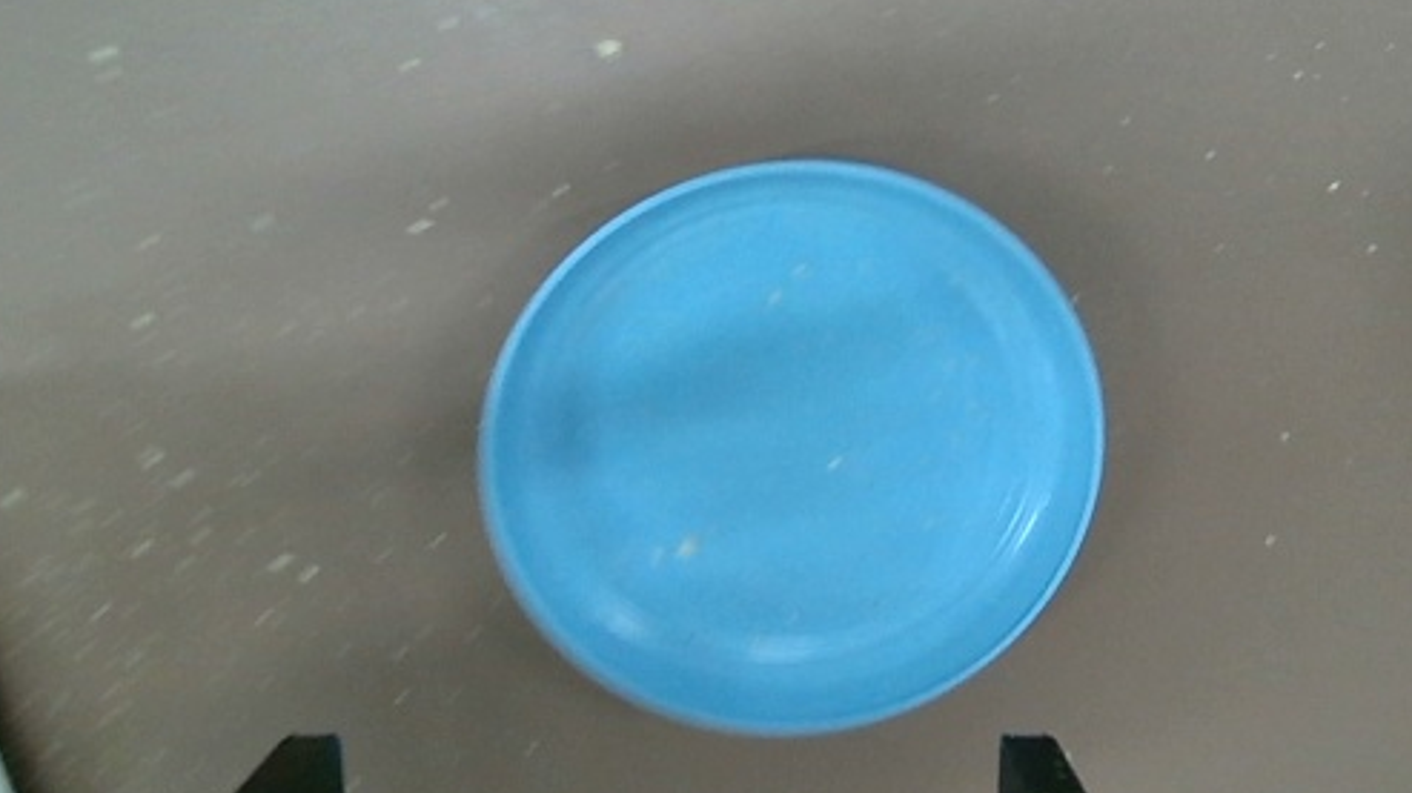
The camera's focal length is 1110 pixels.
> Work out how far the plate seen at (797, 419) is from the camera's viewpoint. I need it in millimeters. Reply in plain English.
The plate seen at (797, 419) sits 371 millimeters from the camera.
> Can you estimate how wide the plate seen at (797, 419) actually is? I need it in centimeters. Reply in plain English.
The real width of the plate seen at (797, 419) is roughly 20.1 centimeters.
